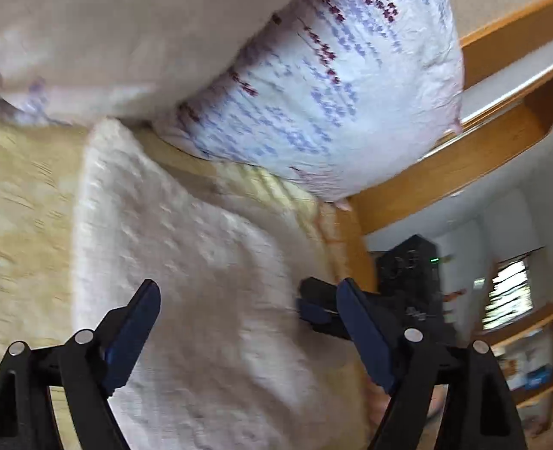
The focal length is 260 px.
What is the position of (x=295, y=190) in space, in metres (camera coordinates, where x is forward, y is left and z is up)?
(0.423, -0.031, 0.055)

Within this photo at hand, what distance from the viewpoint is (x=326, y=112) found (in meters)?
0.274

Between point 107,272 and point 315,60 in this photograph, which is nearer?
point 107,272

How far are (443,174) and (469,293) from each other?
2.000 metres

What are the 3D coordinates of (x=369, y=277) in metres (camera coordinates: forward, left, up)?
(0.570, -0.215, -0.120)

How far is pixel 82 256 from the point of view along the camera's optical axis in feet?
0.475

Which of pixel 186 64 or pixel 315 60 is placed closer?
pixel 186 64

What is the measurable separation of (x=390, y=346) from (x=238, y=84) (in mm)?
254

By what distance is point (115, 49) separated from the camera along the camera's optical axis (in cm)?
11.4

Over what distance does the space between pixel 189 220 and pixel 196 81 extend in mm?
126

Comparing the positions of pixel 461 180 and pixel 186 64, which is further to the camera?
pixel 461 180

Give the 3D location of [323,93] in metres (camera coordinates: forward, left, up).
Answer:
(0.252, -0.053, 0.138)

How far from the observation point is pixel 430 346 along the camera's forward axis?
0.068m

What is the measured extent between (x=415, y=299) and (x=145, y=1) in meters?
0.299

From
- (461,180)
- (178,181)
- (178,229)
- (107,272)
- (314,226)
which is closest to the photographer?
(107,272)

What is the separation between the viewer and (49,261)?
127mm

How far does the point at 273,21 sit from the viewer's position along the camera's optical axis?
20.1 centimetres

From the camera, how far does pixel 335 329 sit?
257 millimetres

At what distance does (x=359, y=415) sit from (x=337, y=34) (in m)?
0.504

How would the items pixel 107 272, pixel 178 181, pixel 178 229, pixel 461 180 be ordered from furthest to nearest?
pixel 461 180, pixel 178 181, pixel 178 229, pixel 107 272

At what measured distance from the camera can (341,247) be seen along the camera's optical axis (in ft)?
1.641

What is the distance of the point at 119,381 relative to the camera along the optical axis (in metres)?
0.062

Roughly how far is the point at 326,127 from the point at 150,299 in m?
0.269
